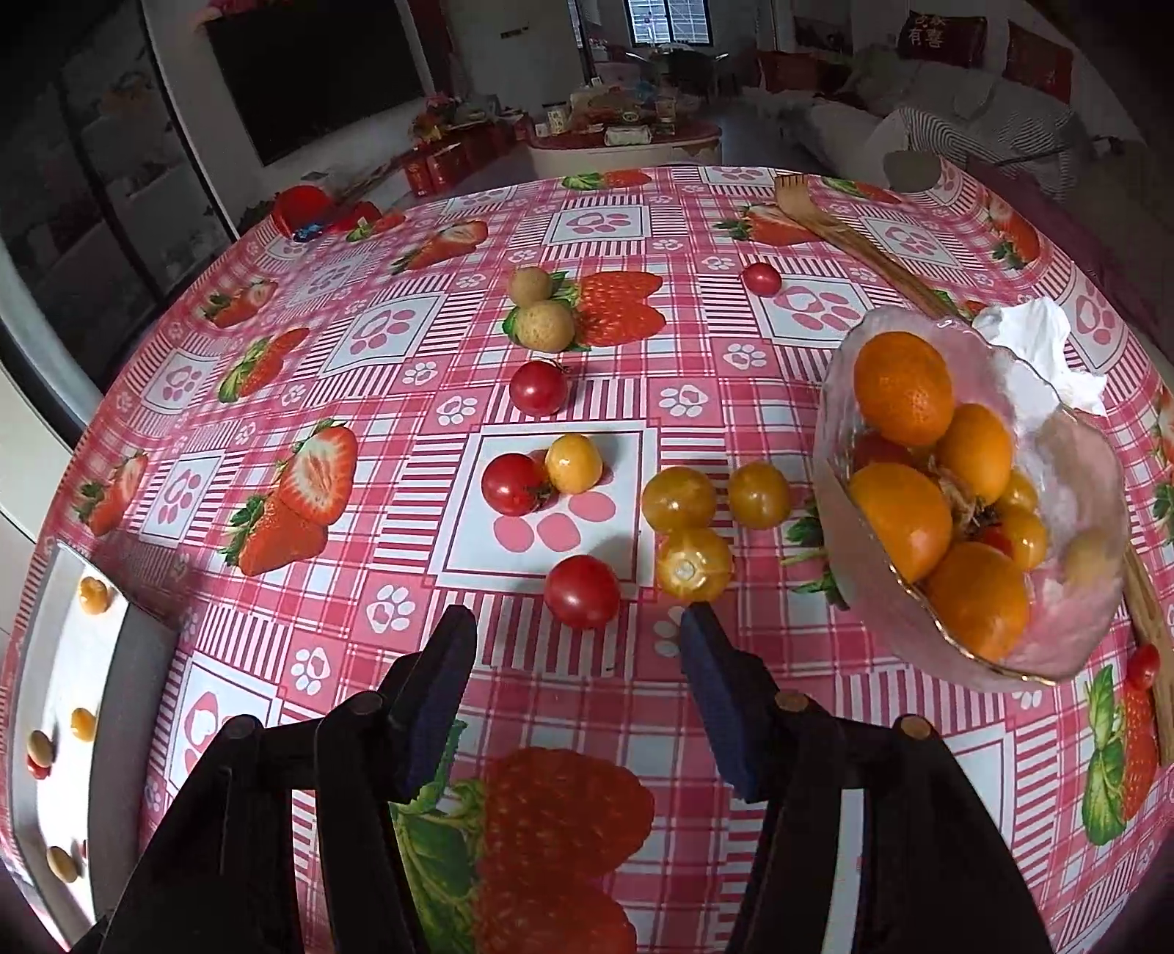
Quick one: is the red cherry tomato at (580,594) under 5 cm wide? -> yep
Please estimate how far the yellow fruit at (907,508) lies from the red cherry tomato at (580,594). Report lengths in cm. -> 9.2 cm
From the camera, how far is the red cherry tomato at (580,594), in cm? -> 12.0 cm
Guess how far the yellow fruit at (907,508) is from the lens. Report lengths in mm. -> 95 mm
